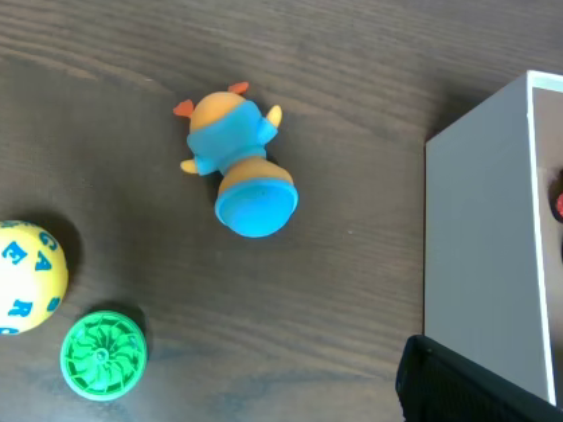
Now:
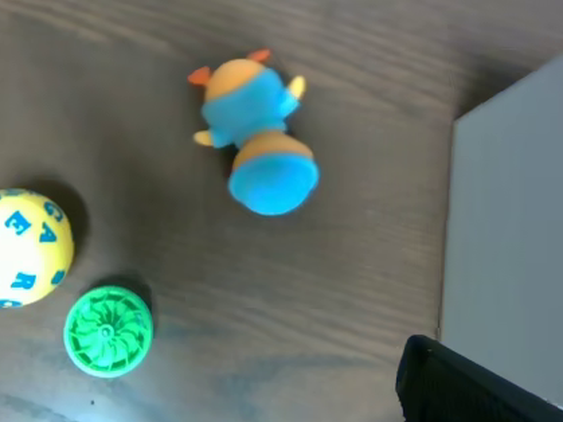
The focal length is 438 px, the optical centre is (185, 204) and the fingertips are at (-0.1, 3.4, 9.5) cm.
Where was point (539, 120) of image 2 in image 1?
[498, 139]
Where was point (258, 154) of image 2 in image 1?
[241, 180]
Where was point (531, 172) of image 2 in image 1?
[495, 187]
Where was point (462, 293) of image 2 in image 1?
[443, 305]
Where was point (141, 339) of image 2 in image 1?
[136, 361]
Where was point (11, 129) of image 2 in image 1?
[5, 164]
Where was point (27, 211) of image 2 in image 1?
[23, 241]
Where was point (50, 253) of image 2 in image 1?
[45, 281]
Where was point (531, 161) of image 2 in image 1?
[494, 177]
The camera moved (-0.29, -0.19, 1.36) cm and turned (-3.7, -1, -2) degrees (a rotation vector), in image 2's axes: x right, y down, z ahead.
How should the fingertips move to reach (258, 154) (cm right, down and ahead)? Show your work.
In image 1: (241, 180)
Lens distortion: small
With the camera's turn undone = (241, 180) rotated by (3.7, 1, 2) degrees = (250, 154)
Parallax in x = 250 − 258 = -8 px, too small to triangulate
Estimated depth ≈ 25.9 cm
Right of the camera = (x − centre x) × depth / focal length = (258 − 185) × 25.9 / 438 = 4.3 cm
Down from the camera = (y − centre y) × depth / focal length = (154 − 204) × 25.9 / 438 = -3.0 cm
Offset = (right, down, depth) − fingertips = (4.3, -3.0, 25.9) − (-0.1, 3.4, 9.5) = (4.4, -6.4, 16.4) cm
Is that point where the fingertips would close? no
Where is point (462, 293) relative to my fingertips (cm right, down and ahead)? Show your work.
In image 1: (443, 305)
Lens distortion: small, but there's too little parallax to triangulate reliably
Estimated depth ≈ 27.7 cm
Right of the camera ≈ 17.8 cm
Down from the camera ≈ 5.7 cm
Offset = (right, down, depth) − fingertips = (17.8, 5.7, 27.7) − (-0.1, 3.4, 9.5) = (17.9, 2.3, 18.2) cm
Is that point where the fingertips would close? no
